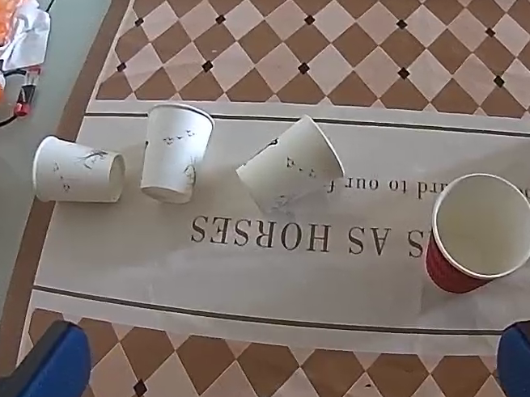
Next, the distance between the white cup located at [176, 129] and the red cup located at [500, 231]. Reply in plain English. That's roughly 13.0 inches.
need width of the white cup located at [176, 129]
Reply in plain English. Roughly 2.4 inches.
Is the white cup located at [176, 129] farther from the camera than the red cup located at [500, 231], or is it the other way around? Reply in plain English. It's the white cup.
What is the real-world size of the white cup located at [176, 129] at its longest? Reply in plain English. close to 4.1 inches
